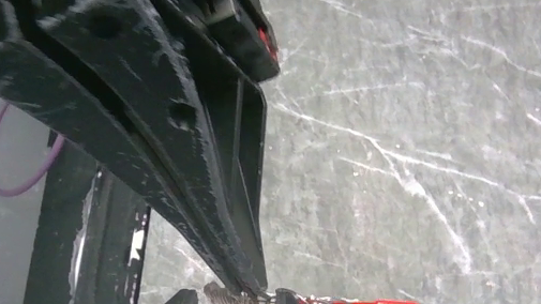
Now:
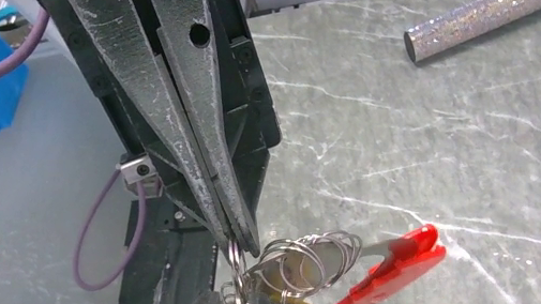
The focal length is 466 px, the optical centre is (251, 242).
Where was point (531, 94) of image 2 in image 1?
[511, 22]
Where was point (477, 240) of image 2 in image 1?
[434, 176]
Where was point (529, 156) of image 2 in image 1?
[498, 92]
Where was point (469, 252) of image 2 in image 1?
[425, 187]
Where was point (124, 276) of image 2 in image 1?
[48, 182]
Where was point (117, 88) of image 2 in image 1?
moved
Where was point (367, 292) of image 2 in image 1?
moved
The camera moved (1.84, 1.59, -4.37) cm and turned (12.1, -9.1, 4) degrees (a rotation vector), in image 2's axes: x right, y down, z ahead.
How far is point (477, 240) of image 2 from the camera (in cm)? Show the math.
Match in image 1: (434, 176)
Lens distortion: small
Corrected for the turn = (434, 176) rotated by (-12.1, 9.1, -4) degrees = (521, 258)
Parallax in x = 521 - 477 = 44 px
Pixels from centre = 521 - 251 = 270 px
Depth = (focal length · move right - pixels from centre · move ahead) / parallax = (466 · 1.84 - 270 · (-4.37)) / 44 = (857.44 - (-1179.9)) / 44 = 2037.34 / 44 = 46.3 cm
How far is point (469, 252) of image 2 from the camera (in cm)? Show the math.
Match in image 1: (425, 187)
Lens distortion: small
Corrected for the turn = (425, 187) rotated by (-12.1, 9.1, -4) degrees = (513, 270)
Parallax in x = 513 - 469 = 44 px
Pixels from centre = 513 - 251 = 262 px
Depth = (focal length · move right - pixels from centre · move ahead) / parallax = (466 · 1.84 - 262 · (-4.37)) / 44 = (857.44 - (-1144.94)) / 44 = 2002.38 / 44 = 45.5 cm
